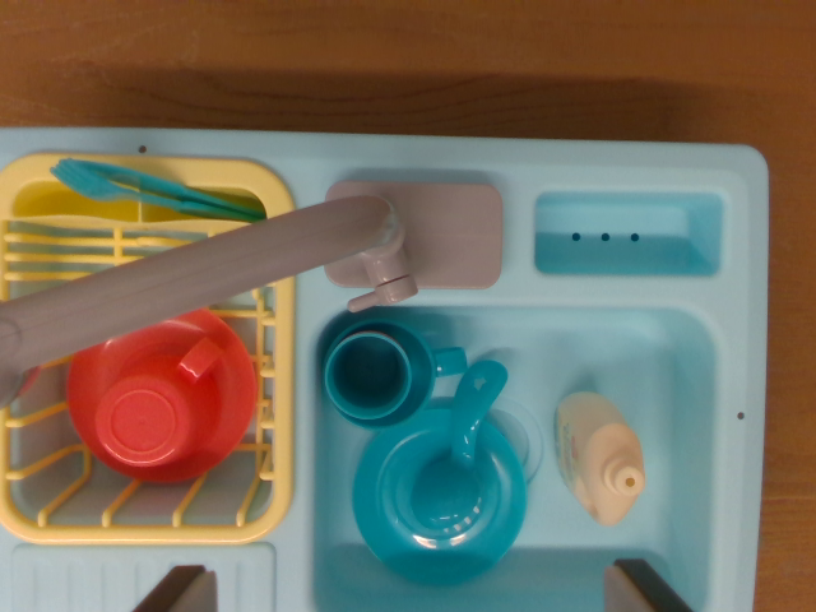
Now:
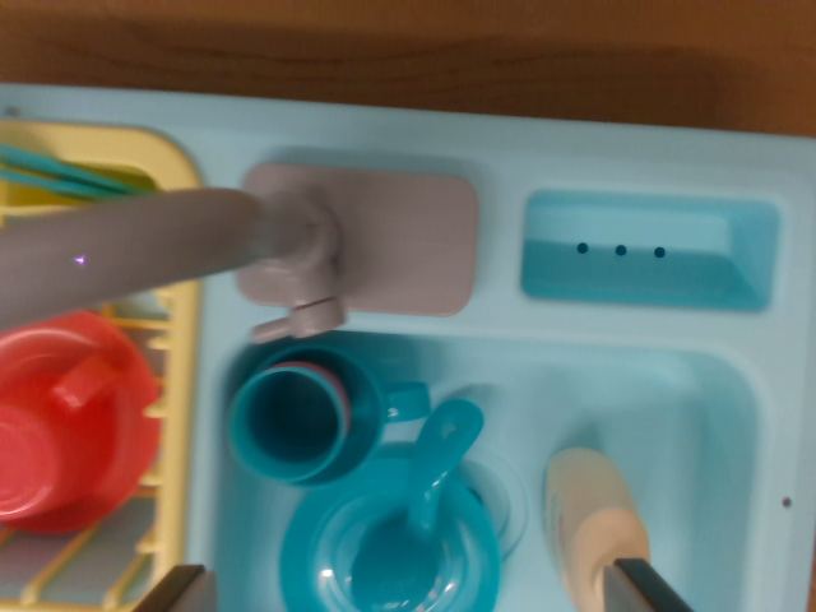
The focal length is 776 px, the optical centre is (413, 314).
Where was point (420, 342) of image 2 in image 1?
[454, 317]
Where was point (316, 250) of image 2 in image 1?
[398, 241]
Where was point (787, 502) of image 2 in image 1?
[741, 416]
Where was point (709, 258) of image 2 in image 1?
[673, 238]
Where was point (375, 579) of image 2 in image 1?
[431, 501]
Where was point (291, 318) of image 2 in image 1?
[377, 291]
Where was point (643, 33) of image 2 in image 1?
[611, 67]
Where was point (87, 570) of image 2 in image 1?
[211, 503]
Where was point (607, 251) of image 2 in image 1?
[595, 238]
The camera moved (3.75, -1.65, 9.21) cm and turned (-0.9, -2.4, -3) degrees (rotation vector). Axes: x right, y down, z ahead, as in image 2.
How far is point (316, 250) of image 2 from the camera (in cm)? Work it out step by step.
Same point in image 1: (398, 241)
Lens distortion: small
With the camera's turn undone = (398, 241) rotated by (0.9, 2.4, 3) degrees = (435, 229)
Disparity in x = 435 - 316 = 119 px
Pixels from centre = 435 - 413 = 22 px
Depth = (focal length * move right - pixels from centre * move ahead) / disparity = (776 * 3.75 - 22 * 9.21) / 119 = (2910 - 202.62) / 119 = 2707.38 / 119 = 22.8 cm
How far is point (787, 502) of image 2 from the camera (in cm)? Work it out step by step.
Same point in image 1: (741, 416)
Lens distortion: small
With the camera's turn undone = (741, 416) rotated by (0.9, 2.4, 3) degrees = (774, 424)
Disparity in y = 424 - 502 = -78 px
Pixels from centre = 424 - 314 = 110 px
Depth = (focal length * move down - pixels from centre * move ahead) / disparity = (776 * (-1.65) - 110 * 9.21) / (-78) = (-1280.4 - 1013.1) / (-78) = -2293.5 / (-78) = 29.4 cm
